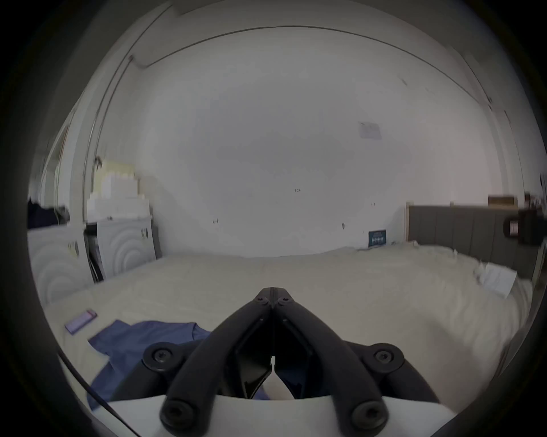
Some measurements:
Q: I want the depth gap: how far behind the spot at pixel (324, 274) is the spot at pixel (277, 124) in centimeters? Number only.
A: 45.0
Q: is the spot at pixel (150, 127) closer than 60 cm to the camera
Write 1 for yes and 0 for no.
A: 0
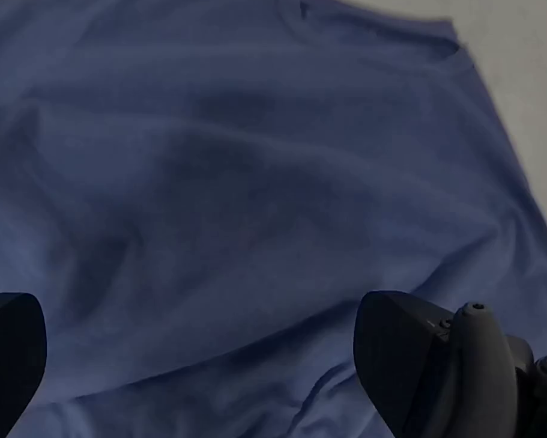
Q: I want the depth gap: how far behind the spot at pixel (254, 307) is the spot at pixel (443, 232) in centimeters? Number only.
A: 3.1
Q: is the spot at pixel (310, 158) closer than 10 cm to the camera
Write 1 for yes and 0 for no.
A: 0
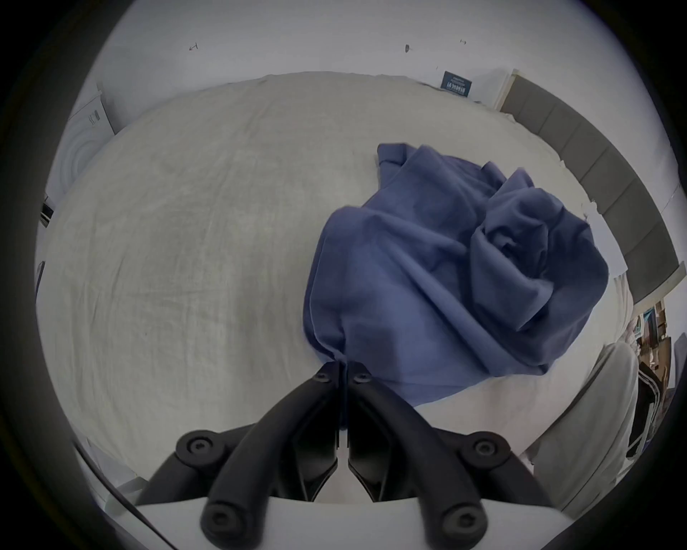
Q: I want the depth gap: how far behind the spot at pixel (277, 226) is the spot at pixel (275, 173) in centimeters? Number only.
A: 3.9
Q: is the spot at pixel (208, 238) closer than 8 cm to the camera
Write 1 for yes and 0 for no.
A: 0
